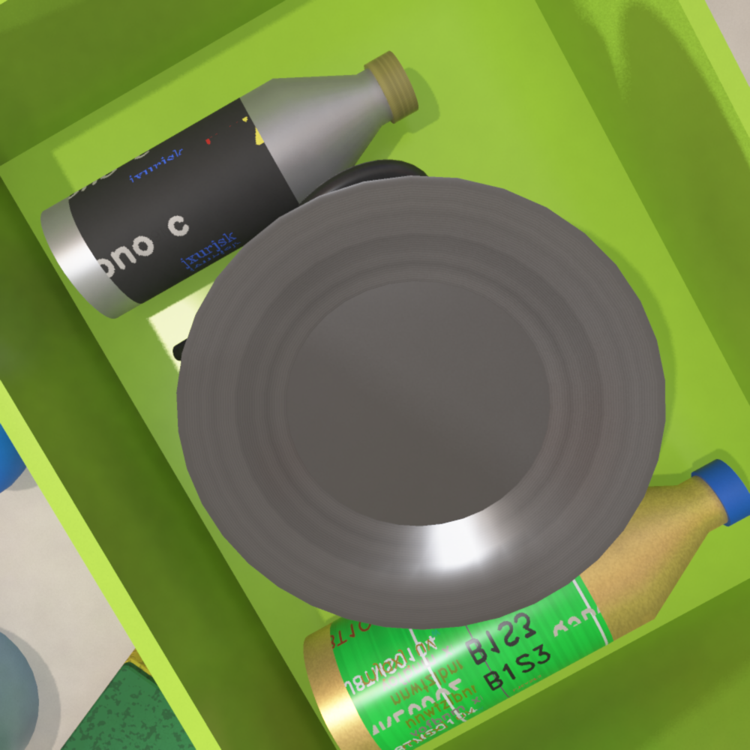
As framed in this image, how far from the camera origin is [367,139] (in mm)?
354

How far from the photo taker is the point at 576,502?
0.314m

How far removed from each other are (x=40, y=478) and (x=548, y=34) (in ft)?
1.047

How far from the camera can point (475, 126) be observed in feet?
1.274

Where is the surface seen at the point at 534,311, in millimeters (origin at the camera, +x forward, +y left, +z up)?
(295, -62, 25)

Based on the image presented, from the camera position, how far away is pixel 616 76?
345 millimetres

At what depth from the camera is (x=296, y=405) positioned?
31.6cm

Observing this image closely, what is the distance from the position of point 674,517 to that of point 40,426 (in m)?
0.278

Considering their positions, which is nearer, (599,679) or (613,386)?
(613,386)

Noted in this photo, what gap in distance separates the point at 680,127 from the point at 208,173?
0.664 feet

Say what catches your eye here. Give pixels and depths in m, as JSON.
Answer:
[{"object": "plate", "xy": [421, 402], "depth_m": 0.313}]

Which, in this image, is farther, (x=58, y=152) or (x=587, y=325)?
(x=58, y=152)

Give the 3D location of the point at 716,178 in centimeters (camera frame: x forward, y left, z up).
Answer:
(31.0, -14.1, 8.1)

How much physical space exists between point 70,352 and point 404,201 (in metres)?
0.182

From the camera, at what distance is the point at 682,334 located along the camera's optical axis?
0.396 m

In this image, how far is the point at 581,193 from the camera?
391 millimetres

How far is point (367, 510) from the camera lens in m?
0.331
